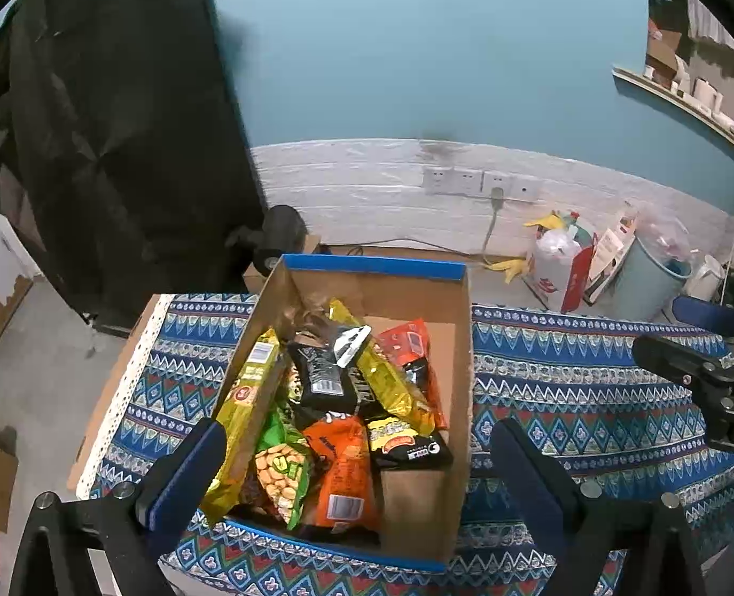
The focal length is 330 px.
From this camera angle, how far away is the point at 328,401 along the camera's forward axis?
11.07 inches

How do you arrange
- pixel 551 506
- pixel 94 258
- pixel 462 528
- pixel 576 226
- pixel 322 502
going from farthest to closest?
pixel 576 226 → pixel 94 258 → pixel 462 528 → pixel 322 502 → pixel 551 506

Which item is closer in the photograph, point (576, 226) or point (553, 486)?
point (553, 486)

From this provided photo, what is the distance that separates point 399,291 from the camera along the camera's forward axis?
40.5 cm

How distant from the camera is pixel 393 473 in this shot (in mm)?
312

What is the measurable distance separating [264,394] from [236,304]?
247 millimetres

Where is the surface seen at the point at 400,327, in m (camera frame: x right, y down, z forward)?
(0.043, 0.036, 0.410)

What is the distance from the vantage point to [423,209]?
0.96 metres

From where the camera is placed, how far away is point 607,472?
0.934 ft

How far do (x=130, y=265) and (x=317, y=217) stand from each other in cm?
60.8

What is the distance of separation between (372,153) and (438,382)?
27.23 inches

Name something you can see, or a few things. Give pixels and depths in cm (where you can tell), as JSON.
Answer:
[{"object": "patterned tabletop", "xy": [572, 389], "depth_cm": 36.5}, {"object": "long yellow packet", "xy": [247, 410], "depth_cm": 25.9}, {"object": "snacks", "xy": [339, 426], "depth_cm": 28.2}, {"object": "cardboard box", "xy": [458, 373]}]

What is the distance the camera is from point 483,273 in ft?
3.36

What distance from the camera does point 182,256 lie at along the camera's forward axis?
2.165 feet

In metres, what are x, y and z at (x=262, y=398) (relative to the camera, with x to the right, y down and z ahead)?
(-0.097, 0.092, 0.282)

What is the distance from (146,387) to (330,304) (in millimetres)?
316

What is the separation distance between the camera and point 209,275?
772 mm

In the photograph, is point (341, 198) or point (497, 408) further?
point (341, 198)
